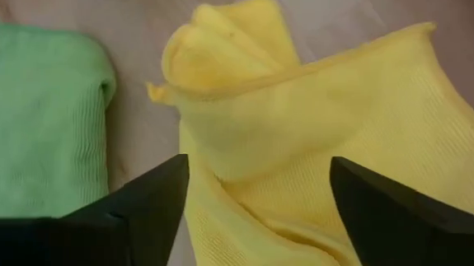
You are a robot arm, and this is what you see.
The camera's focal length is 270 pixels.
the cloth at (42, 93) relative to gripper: left: 5.7 in; up: 0.3 in; forward: 3.3 in
